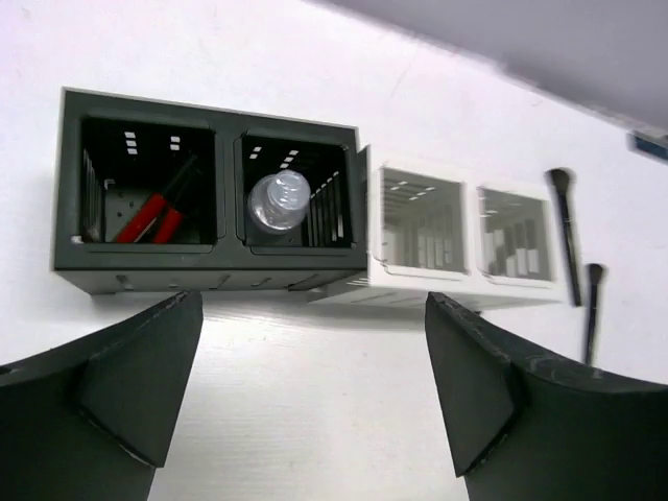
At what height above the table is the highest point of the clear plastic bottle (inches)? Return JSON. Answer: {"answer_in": 5.6}
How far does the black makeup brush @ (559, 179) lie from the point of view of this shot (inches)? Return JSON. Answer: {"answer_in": 22.1}
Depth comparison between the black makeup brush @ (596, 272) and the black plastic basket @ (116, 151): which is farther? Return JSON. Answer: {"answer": "black makeup brush"}
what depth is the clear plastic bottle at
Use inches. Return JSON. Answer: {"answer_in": 10.1}
